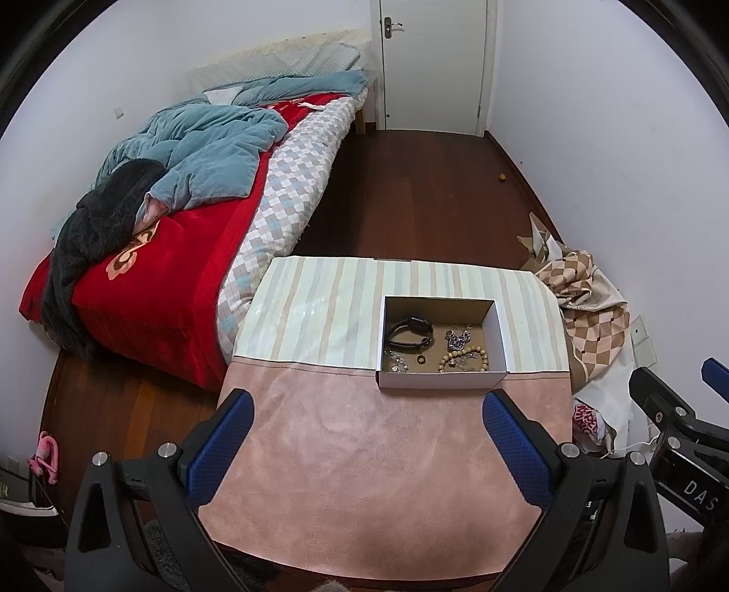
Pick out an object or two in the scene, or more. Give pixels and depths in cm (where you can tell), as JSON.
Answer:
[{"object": "bed", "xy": [182, 228], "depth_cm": 57.6}, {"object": "striped cloth", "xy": [318, 313], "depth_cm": 47.9}, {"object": "pink cloth", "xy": [365, 455], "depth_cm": 34.7}, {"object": "dark ring", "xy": [421, 359]}, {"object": "wooden bead bracelet", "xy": [463, 357]}, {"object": "black band watch", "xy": [410, 334]}]

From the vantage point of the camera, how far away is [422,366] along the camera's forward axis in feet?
1.37

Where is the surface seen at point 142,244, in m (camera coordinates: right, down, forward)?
(-0.630, -0.181, 0.582)

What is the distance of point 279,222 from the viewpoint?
62.2cm

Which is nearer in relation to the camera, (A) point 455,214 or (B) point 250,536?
(B) point 250,536

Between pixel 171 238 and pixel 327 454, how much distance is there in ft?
1.99

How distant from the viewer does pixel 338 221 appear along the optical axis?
130.2 centimetres

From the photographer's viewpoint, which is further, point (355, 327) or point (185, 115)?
point (185, 115)

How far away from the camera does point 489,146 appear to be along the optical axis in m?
1.83

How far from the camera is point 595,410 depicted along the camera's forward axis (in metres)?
0.56

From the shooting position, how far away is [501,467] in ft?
1.04

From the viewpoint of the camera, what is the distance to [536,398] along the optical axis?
0.37 m

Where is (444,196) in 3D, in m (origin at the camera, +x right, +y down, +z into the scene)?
(0.425, -0.611, 1.399)

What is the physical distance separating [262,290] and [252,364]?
15.4 centimetres

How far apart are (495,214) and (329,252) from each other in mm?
895

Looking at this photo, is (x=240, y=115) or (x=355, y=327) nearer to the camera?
(x=355, y=327)

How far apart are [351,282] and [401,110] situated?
2.08 metres

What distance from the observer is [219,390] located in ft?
2.02
